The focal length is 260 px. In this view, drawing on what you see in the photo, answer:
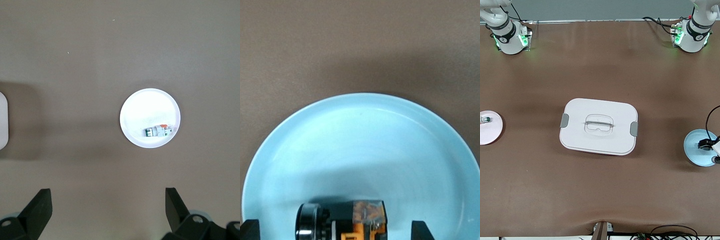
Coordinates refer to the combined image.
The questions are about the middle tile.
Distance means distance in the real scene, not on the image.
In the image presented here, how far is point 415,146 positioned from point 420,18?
0.309 feet

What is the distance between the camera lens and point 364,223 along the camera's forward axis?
0.577ft

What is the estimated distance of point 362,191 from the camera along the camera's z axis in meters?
0.205

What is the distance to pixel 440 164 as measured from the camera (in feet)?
0.651

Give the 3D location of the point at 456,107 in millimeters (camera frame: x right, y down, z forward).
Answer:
(75, -9, 203)

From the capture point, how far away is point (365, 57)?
0.196 metres

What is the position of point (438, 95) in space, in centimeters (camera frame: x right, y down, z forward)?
(6.0, -1.9, 20.1)

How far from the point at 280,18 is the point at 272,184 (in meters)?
0.126

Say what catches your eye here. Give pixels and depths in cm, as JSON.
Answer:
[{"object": "light blue plate", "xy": [362, 142], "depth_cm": 19.7}, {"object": "orange switch", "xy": [343, 231], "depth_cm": 17.7}]

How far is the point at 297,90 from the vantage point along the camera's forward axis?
0.650 ft

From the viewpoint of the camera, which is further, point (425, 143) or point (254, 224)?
point (425, 143)

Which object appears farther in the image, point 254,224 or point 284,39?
point 284,39

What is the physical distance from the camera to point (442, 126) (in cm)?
18.6

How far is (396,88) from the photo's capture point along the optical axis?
200 millimetres

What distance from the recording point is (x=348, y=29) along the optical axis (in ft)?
0.634

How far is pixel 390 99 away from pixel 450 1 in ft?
0.280

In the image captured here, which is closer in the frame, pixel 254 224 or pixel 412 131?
pixel 254 224

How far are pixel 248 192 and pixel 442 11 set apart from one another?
0.647ft
